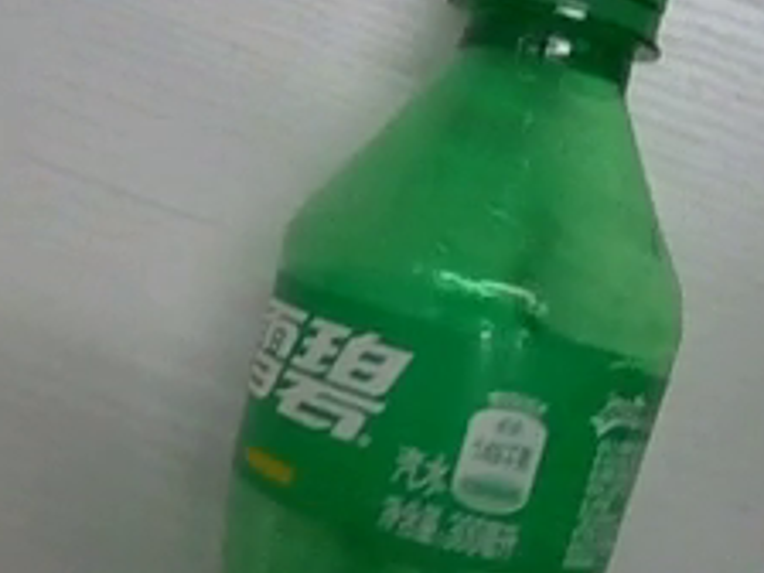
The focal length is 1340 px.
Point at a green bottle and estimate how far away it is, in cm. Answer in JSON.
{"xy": [468, 329], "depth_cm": 17.4}
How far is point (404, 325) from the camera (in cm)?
17.5
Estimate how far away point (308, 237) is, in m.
0.187
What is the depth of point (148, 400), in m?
0.238
